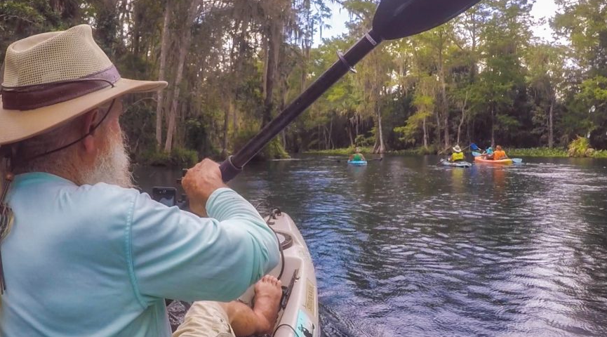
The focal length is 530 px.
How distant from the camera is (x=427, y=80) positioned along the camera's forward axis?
36.5 meters

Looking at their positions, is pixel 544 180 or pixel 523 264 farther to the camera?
pixel 544 180

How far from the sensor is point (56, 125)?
110 centimetres

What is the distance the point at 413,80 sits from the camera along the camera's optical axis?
3776cm

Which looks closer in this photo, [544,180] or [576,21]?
[544,180]

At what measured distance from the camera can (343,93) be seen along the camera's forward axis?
42.3 meters

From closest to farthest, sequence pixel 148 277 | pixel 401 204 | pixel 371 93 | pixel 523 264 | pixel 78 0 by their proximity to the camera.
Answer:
pixel 148 277 → pixel 523 264 → pixel 401 204 → pixel 78 0 → pixel 371 93

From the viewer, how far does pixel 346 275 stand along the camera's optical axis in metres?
6.11

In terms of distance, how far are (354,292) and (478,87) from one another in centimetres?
3337

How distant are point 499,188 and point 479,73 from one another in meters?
25.5

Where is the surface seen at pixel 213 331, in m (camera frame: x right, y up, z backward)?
(-0.38, -0.68, -2.21)

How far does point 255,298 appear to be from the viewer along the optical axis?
10.7 feet

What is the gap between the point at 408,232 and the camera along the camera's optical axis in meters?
8.37

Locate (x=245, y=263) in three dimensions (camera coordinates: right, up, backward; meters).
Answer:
(-0.13, -0.21, -1.16)

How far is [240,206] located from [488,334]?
12.3 feet

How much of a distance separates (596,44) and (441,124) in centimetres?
1071

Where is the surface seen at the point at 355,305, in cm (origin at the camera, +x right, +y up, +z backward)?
(50, -132, -512)

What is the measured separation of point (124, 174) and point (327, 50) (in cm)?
4649

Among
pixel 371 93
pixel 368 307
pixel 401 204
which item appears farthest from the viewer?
pixel 371 93

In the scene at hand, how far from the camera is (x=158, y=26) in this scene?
2453cm

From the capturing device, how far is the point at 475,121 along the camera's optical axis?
38.8 m

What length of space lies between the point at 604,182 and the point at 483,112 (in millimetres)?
23833
